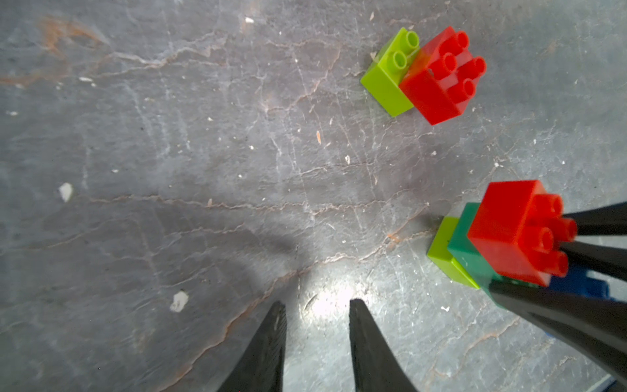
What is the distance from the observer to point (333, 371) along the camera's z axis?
0.12 meters

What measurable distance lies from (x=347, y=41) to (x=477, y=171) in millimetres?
137

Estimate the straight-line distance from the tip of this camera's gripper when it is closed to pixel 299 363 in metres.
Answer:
0.04

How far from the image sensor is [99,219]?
0.290ft

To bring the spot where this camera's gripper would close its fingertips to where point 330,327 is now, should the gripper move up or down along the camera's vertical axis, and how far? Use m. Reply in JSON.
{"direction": "down", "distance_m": 0.021}

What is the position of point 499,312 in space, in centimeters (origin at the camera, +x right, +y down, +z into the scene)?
(14.9, 9.1, 17.6)

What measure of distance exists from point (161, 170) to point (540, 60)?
13.21 inches

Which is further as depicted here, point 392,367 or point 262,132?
point 262,132

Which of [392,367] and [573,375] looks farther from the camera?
[573,375]

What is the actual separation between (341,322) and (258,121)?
0.372 feet

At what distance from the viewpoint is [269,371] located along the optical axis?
72 millimetres

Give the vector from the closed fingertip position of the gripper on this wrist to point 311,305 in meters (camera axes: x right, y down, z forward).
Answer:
(-0.002, 0.008, 0.024)

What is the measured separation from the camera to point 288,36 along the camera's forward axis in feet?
0.40

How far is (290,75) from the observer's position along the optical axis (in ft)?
0.40

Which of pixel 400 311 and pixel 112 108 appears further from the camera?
pixel 400 311

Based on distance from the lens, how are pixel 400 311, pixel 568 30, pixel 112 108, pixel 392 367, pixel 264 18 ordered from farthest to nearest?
pixel 568 30 → pixel 400 311 → pixel 264 18 → pixel 112 108 → pixel 392 367

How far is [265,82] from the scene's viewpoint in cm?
11.5

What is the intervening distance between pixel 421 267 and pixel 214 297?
0.13 metres

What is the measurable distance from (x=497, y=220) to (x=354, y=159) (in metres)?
0.07

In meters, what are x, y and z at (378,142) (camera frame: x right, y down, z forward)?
(0.041, -0.029, 0.140)

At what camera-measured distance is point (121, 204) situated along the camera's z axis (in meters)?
0.09

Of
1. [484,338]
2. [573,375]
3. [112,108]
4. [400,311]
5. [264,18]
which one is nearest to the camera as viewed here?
[112,108]

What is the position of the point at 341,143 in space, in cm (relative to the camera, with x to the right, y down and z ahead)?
(1.6, -2.7, 13.0)

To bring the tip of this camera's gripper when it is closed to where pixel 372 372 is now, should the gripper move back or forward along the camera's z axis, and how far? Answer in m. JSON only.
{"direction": "back", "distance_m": 0.035}

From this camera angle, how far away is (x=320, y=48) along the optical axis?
0.13 metres

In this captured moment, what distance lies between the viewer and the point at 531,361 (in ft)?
0.62

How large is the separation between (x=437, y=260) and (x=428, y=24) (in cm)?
15.9
